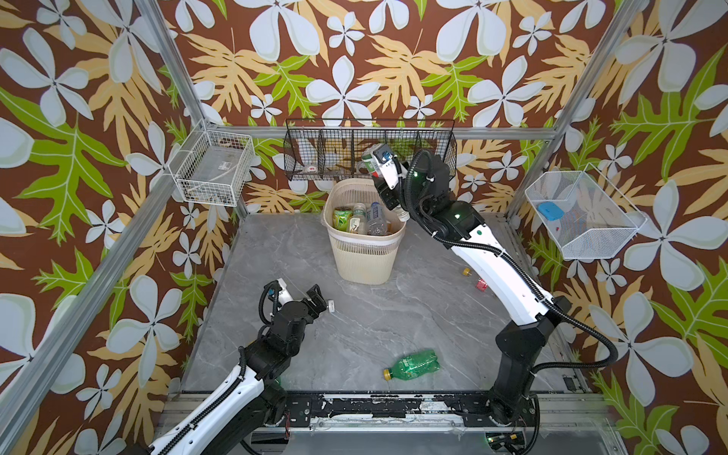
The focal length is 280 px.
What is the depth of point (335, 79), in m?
0.83
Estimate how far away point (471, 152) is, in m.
1.02
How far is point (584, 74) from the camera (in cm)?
81.1
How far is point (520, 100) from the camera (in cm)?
88.1
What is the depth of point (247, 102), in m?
0.88
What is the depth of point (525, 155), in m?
1.03
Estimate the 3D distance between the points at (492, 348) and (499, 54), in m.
0.86
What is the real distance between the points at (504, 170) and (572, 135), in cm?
23.4
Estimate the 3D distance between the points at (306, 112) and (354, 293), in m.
0.63
